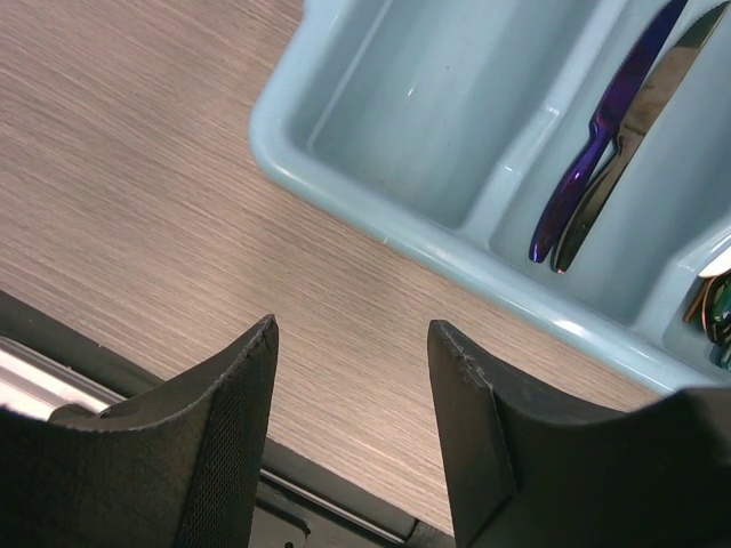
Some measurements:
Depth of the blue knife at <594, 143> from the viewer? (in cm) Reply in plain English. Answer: I'd say 30.9 cm.
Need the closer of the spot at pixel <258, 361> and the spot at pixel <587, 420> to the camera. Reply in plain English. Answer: The spot at pixel <587, 420> is in front.
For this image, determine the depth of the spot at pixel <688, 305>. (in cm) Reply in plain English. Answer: Depth: 31.3 cm.
